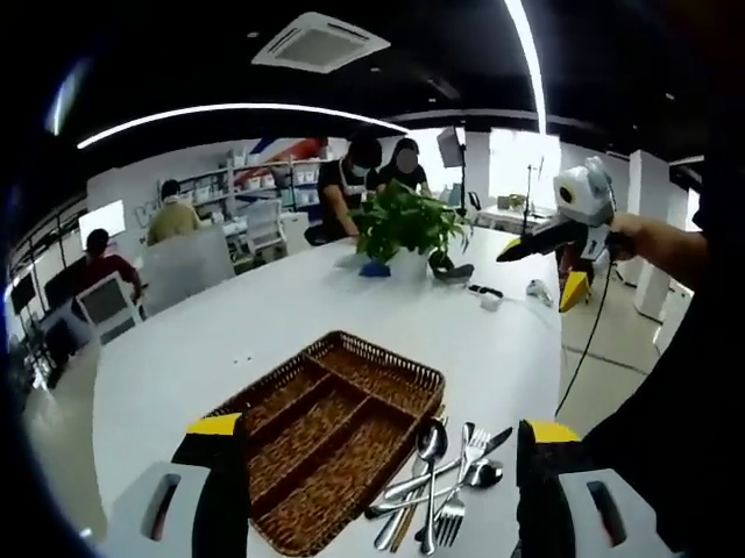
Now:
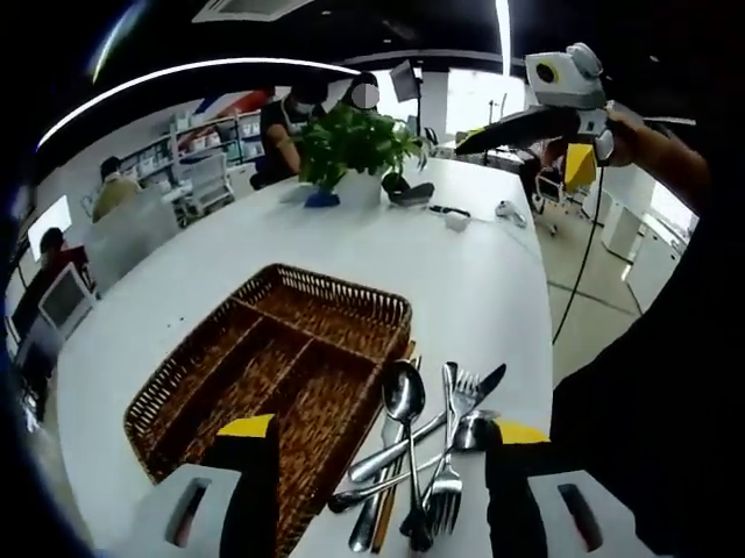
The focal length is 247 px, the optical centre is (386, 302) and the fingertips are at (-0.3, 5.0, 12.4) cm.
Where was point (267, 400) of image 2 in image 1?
[329, 437]
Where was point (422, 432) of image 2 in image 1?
[442, 470]
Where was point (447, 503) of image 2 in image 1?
[450, 524]
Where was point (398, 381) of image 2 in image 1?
[429, 432]
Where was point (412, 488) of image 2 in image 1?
[428, 508]
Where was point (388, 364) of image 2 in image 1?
[424, 419]
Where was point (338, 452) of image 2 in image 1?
[378, 478]
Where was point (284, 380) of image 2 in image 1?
[345, 424]
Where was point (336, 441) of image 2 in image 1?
[378, 470]
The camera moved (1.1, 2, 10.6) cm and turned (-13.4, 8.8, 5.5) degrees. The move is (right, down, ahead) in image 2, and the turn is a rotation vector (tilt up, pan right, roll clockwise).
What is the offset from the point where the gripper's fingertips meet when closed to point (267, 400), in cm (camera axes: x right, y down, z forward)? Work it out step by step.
In image 1: (329, 437)
Lens distortion: too large to triangulate
Estimated depth ≈ 21.4 cm
Right of the camera ≈ -12.1 cm
Down from the camera ≈ 9.9 cm
Offset = (right, down, depth) − fingertips = (-12.1, 9.9, 21.4) − (-0.3, 5.0, 12.4) = (-11.8, 4.9, 9.0) cm
If I closed now, would that point be between the fingertips? no
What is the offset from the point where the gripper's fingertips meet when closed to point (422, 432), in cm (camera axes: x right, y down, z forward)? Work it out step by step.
In image 1: (442, 470)
Lens distortion: too large to triangulate
Estimated depth ≈ 22.8 cm
Right of the camera ≈ 3.7 cm
Down from the camera ≈ 13.4 cm
Offset = (right, down, depth) − fingertips = (3.7, 13.4, 22.8) − (-0.3, 5.0, 12.4) = (4.0, 8.4, 10.4) cm
If I closed now, would that point be between the fingertips? no
